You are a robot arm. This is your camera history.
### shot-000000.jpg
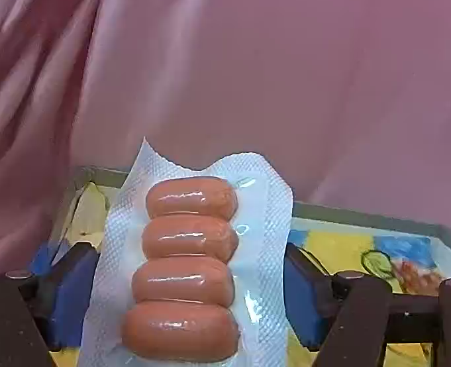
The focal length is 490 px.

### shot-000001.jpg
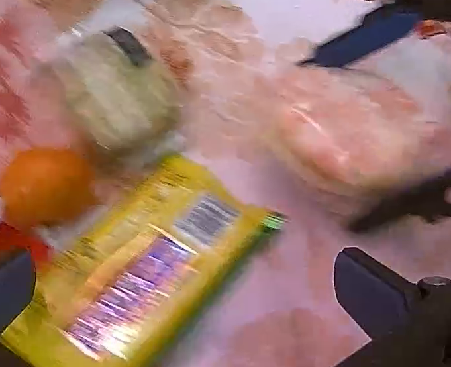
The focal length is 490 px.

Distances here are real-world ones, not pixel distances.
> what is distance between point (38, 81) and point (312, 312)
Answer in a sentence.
Point (38, 81) and point (312, 312) are 14.7 cm apart.
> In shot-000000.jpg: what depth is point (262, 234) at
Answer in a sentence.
Judging by eye, point (262, 234) is 14.9 cm from the camera.
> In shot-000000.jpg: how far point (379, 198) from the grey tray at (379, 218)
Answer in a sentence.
From point (379, 198) to the grey tray at (379, 218) it is 2.5 cm.
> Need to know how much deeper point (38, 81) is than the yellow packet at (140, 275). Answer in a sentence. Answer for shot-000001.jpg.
With the yellow packet at (140, 275) set to zero depth, point (38, 81) sits at 3.3 cm.
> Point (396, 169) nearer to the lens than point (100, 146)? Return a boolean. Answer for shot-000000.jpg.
false
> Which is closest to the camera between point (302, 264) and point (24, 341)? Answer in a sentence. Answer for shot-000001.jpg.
Depth-wise, of point (302, 264) and point (24, 341), the nearer is point (24, 341).
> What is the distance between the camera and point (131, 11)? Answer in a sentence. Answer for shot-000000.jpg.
The distance from the camera to point (131, 11) is 32.1 cm.
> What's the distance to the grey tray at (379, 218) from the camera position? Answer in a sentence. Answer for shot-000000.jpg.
The depth of the grey tray at (379, 218) is 44.3 cm.
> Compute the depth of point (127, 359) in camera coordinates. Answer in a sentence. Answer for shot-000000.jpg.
The distance from the camera to point (127, 359) is 12.7 cm.
